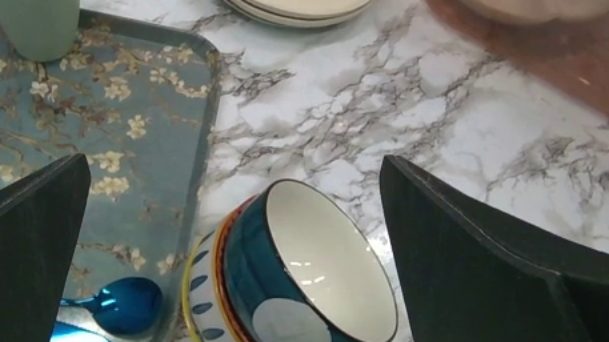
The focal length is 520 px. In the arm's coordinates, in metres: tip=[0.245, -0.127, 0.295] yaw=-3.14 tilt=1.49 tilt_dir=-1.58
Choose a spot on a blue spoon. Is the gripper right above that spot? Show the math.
Blue spoon: pixel (125, 308)
Going straight down, the gripper lands at: (185, 335)
Error right in the image ≈ -0.041 m
Error up in the image ≈ 0.020 m
Image right, in the arm's axes = (cos(yaw), sin(yaw)) = (cos(-3.14), sin(-3.14)) = (-1.000, -0.002)
Image up, in the arm's axes = (-sin(yaw), cos(yaw)) = (0.002, -1.000)
Move = error right * image right + error up * image up = -0.041 * (-1.000, -0.002) + 0.020 * (0.002, -1.000) = (0.041, -0.020) m
Goal = tip + move = (0.245, -0.127) + (0.041, -0.020) = (0.286, -0.147) m
Distance to move = sqrt(0.041^2 + (-0.020)^2) = 0.046 m
Lined up (within 0.02 m)? 0.046 >= 0.02, so no
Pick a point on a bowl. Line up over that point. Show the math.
Bowl: pixel (309, 292)
Going straight down, the gripper lands at: (185, 335)
Error right in the image ≈ 0.059 m
Error up in the image ≈ 0.006 m
Image right, in the arm's axes = (cos(yaw), sin(yaw)) = (cos(-3.14), sin(-3.14)) = (-1.000, -0.002)
Image up, in the arm's axes = (-sin(yaw), cos(yaw)) = (0.002, -1.000)
Move = error right * image right + error up * image up = 0.059 * (-1.000, -0.002) + 0.006 * (0.002, -1.000) = (-0.059, -0.006) m
Goal = tip + move = (0.245, -0.127) + (-0.059, -0.006) = (0.186, -0.133) m
Distance to move = sqrt((-0.059)^2 + (-0.006)^2) = 0.059 m
Lined up already (within 0.02 m)? 0.059 >= 0.02, so no
